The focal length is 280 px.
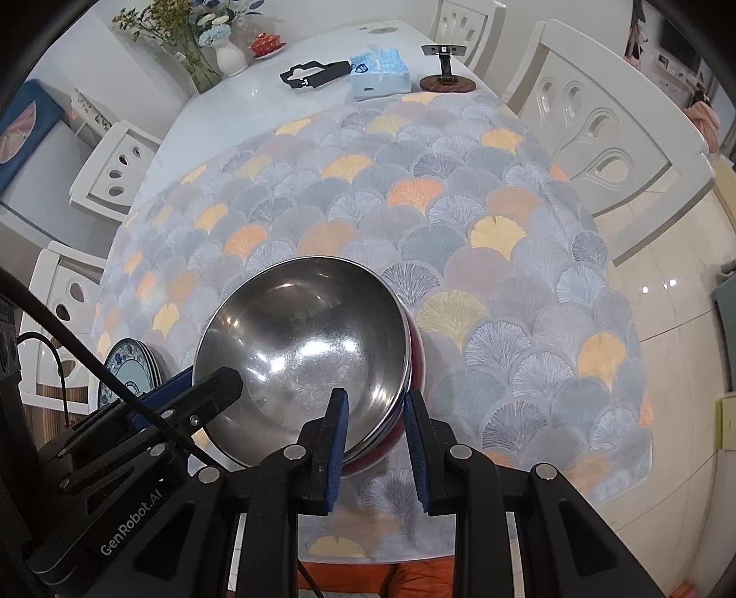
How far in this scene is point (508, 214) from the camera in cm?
23.3

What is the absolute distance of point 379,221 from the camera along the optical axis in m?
0.258

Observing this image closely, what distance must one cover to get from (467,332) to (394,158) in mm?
211

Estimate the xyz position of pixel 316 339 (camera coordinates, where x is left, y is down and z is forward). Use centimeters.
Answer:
(2.9, 0.7, 15.0)

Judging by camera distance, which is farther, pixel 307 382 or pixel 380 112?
pixel 380 112

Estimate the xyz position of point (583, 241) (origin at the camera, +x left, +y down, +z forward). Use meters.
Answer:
(-0.206, -0.082, 0.207)

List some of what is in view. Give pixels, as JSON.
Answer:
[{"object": "red bowl", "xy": [416, 364]}]

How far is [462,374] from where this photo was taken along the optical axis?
20.6 cm

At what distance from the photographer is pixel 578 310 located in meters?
0.196

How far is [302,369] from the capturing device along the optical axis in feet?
0.496

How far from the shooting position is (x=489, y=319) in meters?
0.213

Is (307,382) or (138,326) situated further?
(138,326)

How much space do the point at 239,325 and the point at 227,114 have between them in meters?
0.618

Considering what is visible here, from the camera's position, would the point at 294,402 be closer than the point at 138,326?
Yes

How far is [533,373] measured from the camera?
0.637 feet

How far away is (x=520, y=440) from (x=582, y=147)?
1.241 feet

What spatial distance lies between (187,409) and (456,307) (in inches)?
7.80

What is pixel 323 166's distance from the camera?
0.298 metres
